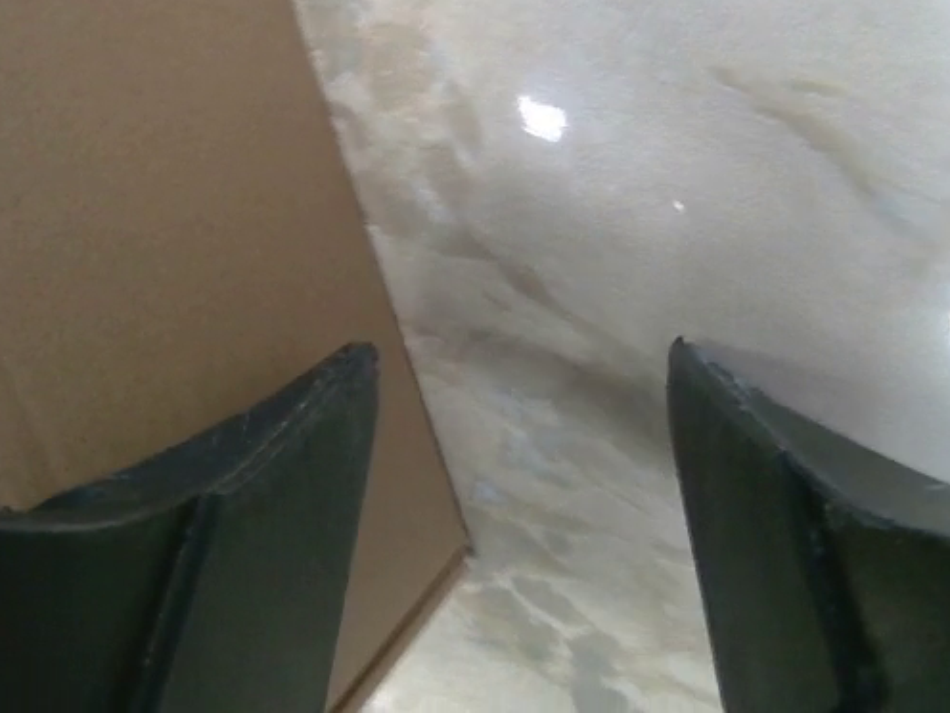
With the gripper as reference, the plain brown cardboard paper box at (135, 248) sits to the left.
